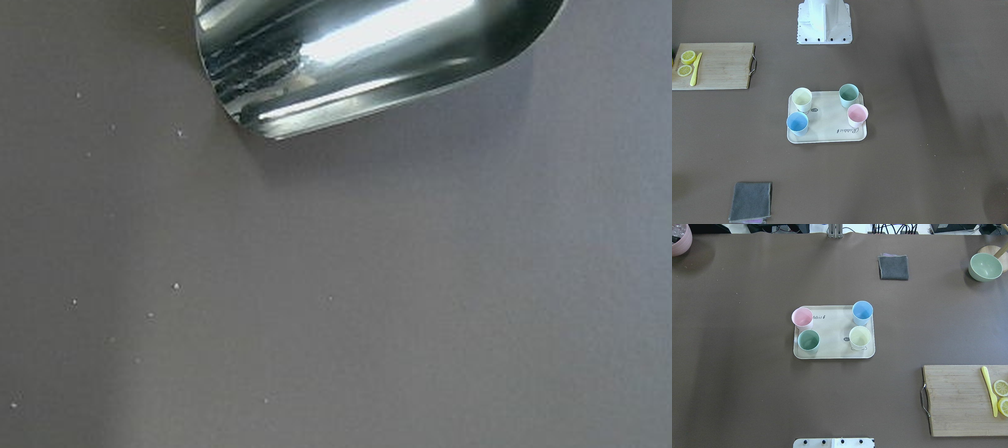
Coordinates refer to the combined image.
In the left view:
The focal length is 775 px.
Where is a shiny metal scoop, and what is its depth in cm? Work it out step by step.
Location: (376, 9)
Endpoints: (195, 24), (550, 24)
Size in the image = 550 - 195 = 355 px
Actual size ~ 13.5 cm
Depth = focal length * actual size / size in the image = 775 * 13.5 / 355 = 29.5 cm
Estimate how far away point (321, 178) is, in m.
0.325
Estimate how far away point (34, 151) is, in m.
0.320
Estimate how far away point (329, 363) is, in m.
0.331
